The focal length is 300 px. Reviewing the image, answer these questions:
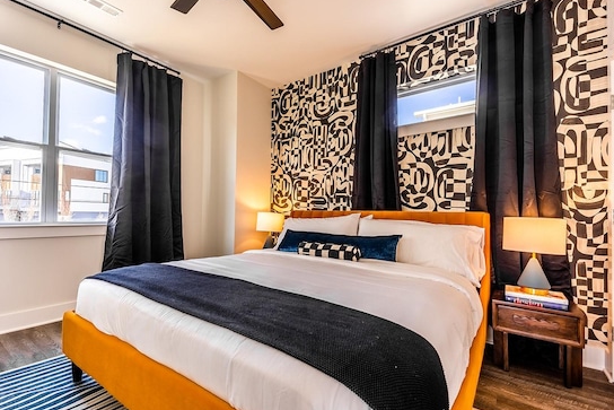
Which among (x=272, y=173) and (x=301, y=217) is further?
(x=272, y=173)

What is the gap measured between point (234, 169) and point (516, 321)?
318cm

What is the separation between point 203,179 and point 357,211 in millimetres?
2197

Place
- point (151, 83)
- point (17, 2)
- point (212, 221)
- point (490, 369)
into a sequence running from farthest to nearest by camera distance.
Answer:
point (212, 221)
point (151, 83)
point (17, 2)
point (490, 369)

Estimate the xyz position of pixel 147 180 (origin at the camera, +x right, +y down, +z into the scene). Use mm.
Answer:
(-1719, -263, 3282)

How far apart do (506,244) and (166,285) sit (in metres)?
2.23

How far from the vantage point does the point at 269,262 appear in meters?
2.27

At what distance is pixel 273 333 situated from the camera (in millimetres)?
1028

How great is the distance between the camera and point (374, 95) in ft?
10.6

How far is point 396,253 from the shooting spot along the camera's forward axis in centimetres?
234

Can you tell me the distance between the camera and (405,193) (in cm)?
303

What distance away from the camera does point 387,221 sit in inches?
102

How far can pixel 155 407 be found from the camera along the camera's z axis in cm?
124

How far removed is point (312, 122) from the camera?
3.86 metres

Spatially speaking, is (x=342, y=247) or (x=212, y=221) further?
(x=212, y=221)

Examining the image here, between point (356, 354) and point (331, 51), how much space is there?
126 inches

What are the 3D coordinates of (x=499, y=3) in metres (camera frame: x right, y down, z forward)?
(1.59, -1.66, 2.54)

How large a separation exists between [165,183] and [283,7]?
2.19m

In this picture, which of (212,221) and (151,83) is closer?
(151,83)

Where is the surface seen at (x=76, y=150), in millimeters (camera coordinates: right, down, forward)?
(-2336, -544, 3090)

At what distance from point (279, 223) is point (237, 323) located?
257cm

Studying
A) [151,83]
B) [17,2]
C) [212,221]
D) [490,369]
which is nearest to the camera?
[490,369]

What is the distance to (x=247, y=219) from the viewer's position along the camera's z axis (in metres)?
3.96
